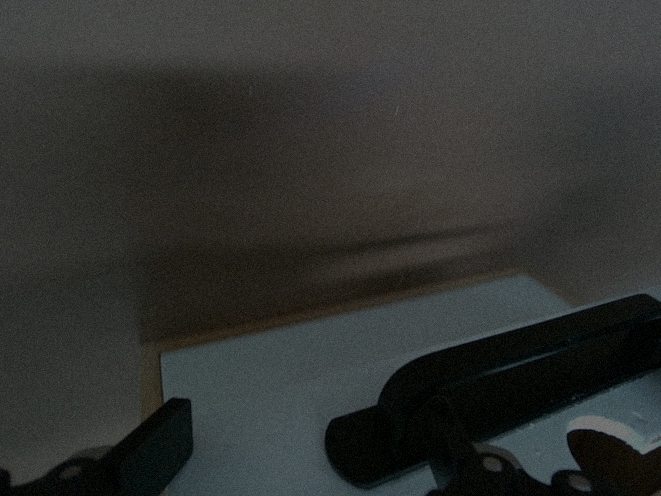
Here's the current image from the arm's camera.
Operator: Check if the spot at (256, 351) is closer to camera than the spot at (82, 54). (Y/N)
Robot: N.
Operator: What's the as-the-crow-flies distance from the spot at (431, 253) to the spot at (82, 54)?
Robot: Approx. 273 millimetres.
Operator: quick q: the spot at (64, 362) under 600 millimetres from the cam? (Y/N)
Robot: Y.
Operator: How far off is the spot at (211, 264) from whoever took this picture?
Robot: Approx. 262 millimetres.
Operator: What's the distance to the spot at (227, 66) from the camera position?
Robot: Approx. 210 millimetres.
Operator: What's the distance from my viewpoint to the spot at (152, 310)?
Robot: Approx. 260 millimetres.
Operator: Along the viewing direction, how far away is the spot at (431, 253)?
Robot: Approx. 345 millimetres.
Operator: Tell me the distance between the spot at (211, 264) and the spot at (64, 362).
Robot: Approx. 110 millimetres.
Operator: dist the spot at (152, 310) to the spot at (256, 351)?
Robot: Approx. 74 millimetres.
